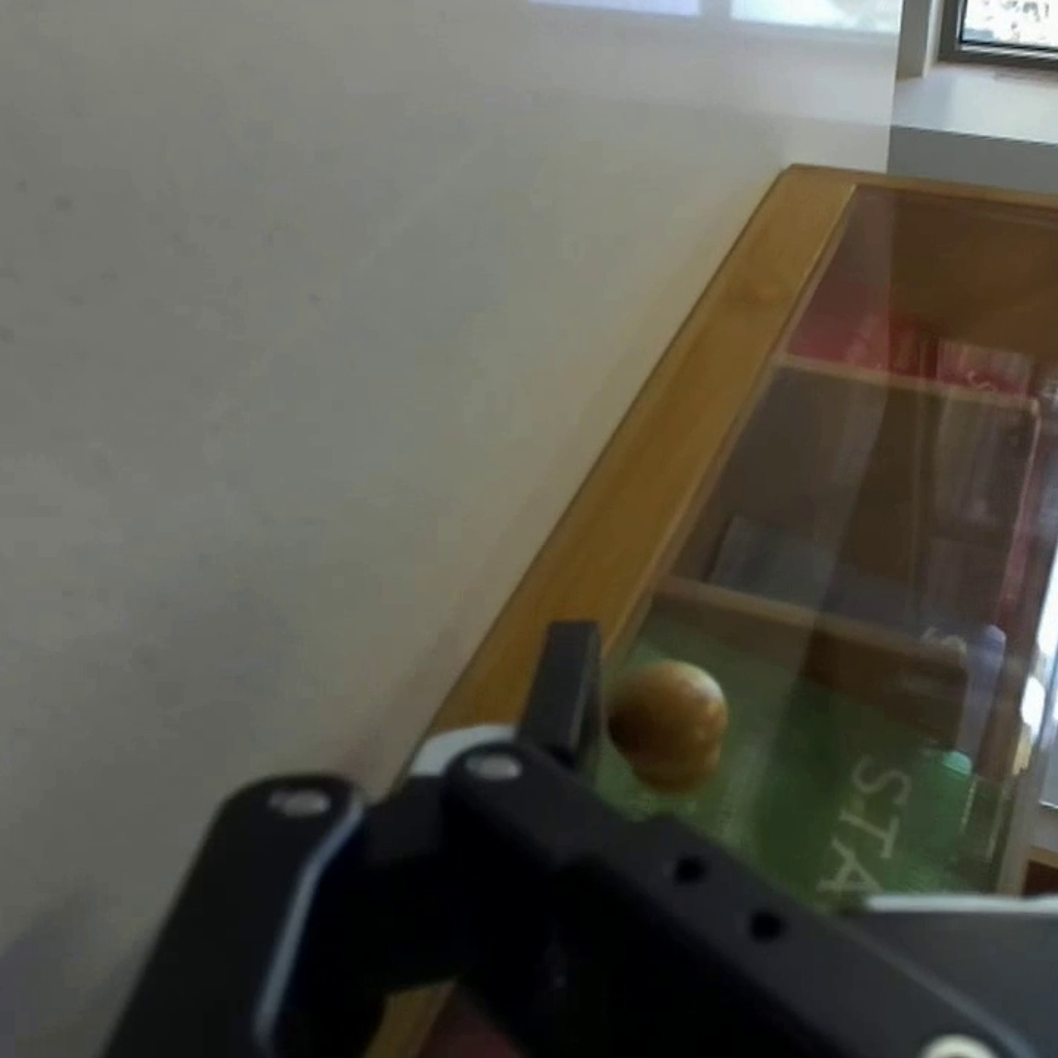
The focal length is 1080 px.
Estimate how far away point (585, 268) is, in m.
0.188
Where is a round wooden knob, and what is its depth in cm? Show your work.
Location: (663, 700)
Edge pixels: (667, 661), (667, 791)
Span in pixels = 791 - 661 = 130 px
Physical span: about 2.2 cm
Depth = focal length * physical span / span in pixels = 1080 * 2.2 / 130 = 18.3 cm
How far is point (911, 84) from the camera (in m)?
2.232
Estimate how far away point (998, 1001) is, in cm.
8.5
